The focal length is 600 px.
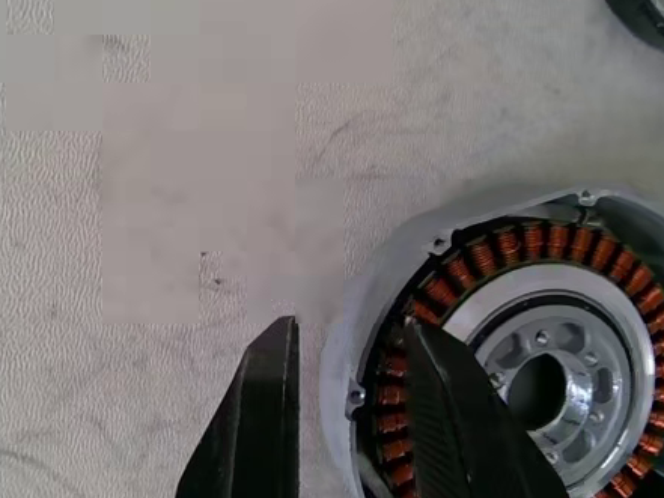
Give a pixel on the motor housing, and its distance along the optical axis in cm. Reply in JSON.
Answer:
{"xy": [536, 378], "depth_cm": 13.8}

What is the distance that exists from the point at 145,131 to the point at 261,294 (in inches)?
1.76

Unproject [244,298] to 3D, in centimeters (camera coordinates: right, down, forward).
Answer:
(-2.0, 1.1, 13.6)

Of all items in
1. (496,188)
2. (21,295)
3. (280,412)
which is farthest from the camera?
(496,188)

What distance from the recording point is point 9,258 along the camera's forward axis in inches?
4.75

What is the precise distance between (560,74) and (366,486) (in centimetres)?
11.3

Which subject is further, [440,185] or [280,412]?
[440,185]

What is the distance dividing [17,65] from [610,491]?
16.0 cm

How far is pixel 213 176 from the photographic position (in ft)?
0.432

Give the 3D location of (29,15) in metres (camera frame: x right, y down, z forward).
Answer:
(-0.062, -0.048, 0.117)

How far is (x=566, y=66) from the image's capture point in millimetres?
157

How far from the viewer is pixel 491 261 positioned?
0.131 m

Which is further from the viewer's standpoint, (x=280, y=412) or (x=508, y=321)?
(x=508, y=321)

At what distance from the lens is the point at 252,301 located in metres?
0.137

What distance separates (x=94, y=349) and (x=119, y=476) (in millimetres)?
31

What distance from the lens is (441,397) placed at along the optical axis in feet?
0.263

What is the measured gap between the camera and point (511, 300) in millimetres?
131

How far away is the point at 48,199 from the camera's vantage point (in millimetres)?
122
